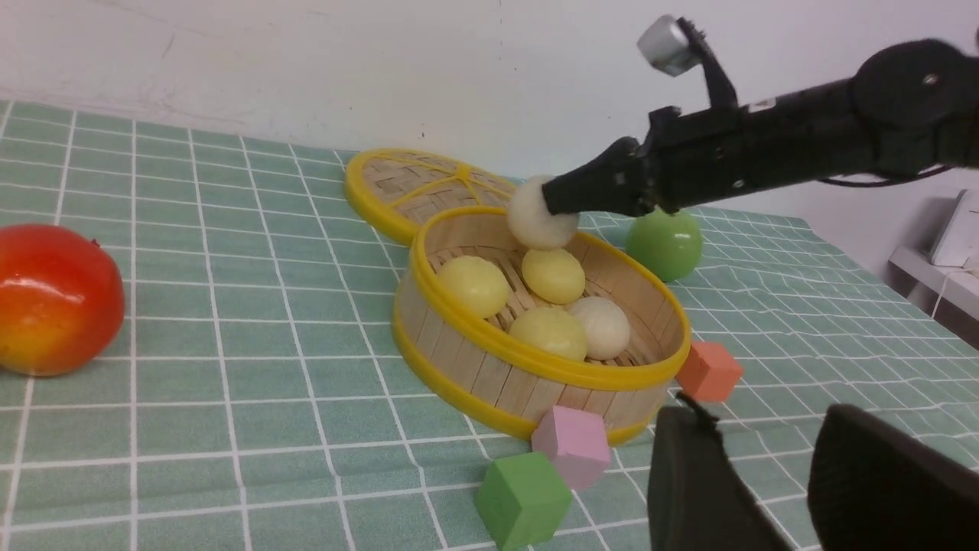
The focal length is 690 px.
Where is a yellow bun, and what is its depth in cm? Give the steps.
Pixel: (474, 282)
Endpoints: (451, 259), (503, 307)
Size in the image = sqrt((503 - 451)**2 + (307 - 259)**2) = 71 px
Physical size ~ 5.1 cm
Depth = focal length * physical size / size in the image = 690 * 5.1 / 71 = 49.6 cm
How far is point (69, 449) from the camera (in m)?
0.33
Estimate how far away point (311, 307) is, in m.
0.50
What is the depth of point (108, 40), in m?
0.62
